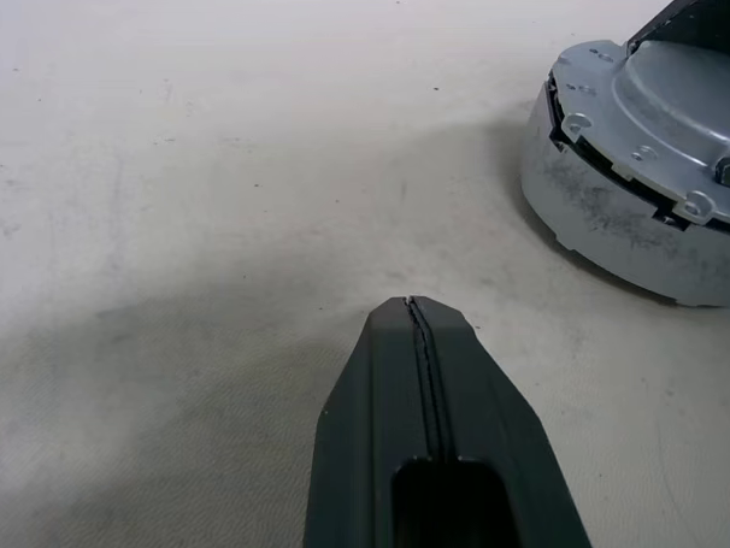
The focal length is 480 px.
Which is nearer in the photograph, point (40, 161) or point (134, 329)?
point (134, 329)

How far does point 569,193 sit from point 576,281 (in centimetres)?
2.4

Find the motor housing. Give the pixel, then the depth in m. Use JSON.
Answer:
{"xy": [620, 229], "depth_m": 0.117}

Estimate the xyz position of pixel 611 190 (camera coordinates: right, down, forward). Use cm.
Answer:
(6.0, -2.0, 11.4)

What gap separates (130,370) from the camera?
9.7 cm

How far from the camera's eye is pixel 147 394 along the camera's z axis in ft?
0.306

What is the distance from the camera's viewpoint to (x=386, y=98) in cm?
17.7

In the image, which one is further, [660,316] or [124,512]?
[660,316]

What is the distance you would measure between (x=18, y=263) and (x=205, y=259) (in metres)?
0.044

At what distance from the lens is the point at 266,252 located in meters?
0.122

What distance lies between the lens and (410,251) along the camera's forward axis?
128mm

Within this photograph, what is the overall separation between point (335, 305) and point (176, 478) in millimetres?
49

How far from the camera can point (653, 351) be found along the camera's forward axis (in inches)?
4.56

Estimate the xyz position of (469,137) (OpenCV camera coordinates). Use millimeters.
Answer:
(37, -48, 166)

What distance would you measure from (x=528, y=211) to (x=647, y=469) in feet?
0.253

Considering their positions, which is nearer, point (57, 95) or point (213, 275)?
point (213, 275)

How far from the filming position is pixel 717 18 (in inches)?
5.41

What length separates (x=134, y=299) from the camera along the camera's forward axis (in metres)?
0.108
